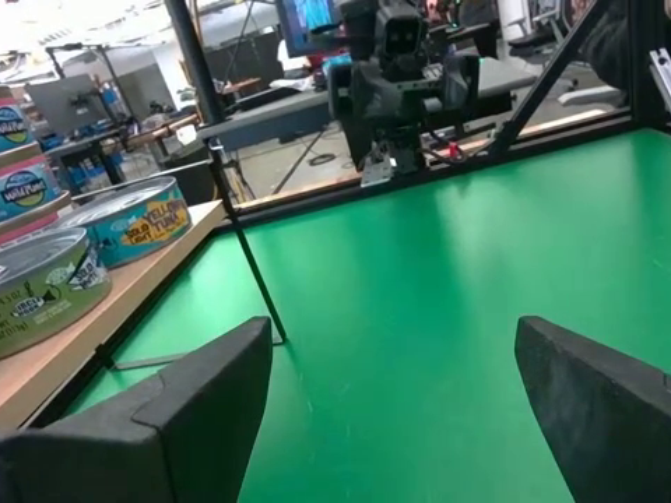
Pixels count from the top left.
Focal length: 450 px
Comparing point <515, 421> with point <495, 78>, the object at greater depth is point <495, 78>.
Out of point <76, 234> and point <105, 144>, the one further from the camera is point <105, 144>.
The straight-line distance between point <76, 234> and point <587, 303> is 36 centimeters.
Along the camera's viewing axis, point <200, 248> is 77 centimeters out.
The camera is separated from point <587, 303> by 35 centimeters.
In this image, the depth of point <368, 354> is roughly 38 centimeters.
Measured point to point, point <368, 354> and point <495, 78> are 93 centimeters apart.
